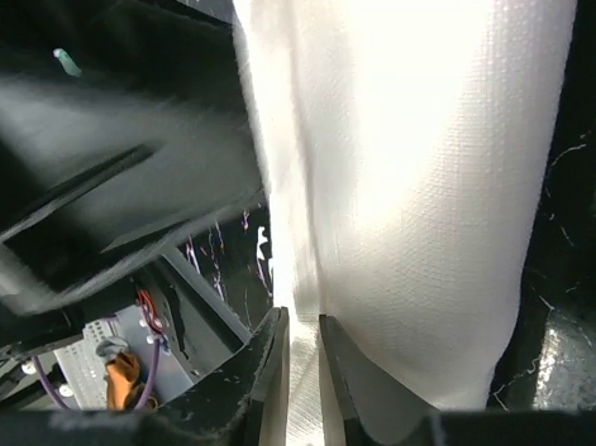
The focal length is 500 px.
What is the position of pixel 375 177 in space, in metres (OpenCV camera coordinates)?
(0.016, -0.009, 0.105)

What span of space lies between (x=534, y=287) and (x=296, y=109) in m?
0.069

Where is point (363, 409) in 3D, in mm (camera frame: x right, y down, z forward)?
(10, 29, 74)

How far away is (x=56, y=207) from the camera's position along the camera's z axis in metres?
0.129

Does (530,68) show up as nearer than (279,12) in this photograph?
Yes

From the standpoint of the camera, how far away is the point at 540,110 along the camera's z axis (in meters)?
0.085

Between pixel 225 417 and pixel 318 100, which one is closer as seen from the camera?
pixel 225 417

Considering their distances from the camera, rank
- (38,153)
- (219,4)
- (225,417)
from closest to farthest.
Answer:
1. (225,417)
2. (38,153)
3. (219,4)

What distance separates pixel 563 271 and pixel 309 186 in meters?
0.060

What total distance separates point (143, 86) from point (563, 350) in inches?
4.56

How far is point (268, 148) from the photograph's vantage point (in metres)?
0.116

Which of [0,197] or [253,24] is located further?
[0,197]

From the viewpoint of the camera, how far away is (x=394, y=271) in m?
0.108

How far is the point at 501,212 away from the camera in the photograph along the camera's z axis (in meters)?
0.094

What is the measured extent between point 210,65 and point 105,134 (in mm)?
34

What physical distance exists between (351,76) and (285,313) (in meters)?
0.070

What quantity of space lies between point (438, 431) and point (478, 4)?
71 mm

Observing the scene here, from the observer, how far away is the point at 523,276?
0.116 meters

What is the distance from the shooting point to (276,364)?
103 millimetres

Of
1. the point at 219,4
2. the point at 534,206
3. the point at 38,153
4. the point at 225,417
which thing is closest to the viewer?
the point at 225,417

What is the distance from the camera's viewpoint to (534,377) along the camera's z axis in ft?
0.403

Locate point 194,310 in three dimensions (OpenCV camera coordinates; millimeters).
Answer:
(-79, 67, 376)

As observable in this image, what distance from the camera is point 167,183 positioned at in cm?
12.7
